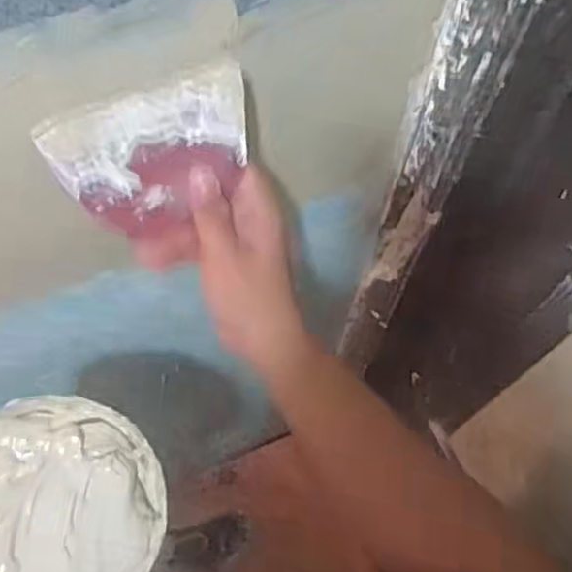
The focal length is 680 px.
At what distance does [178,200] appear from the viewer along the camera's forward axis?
0.426m

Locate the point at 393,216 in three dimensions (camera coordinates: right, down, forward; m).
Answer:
(0.108, -0.073, 0.708)

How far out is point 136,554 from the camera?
457mm

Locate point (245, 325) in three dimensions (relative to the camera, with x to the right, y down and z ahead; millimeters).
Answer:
(-27, 25, 437)

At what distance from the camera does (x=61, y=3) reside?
32.1 centimetres

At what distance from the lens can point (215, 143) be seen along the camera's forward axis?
1.351 feet

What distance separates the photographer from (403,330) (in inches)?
40.49

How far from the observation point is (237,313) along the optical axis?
1.429 feet

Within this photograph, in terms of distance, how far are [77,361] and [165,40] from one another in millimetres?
417

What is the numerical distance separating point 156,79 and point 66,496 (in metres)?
0.284

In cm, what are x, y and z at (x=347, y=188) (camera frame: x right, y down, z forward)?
(5.4, -8.9, 61.8)

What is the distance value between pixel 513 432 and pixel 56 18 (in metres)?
0.687

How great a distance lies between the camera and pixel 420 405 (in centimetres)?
107.6

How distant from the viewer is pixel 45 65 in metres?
0.345

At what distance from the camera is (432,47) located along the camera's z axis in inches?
18.74
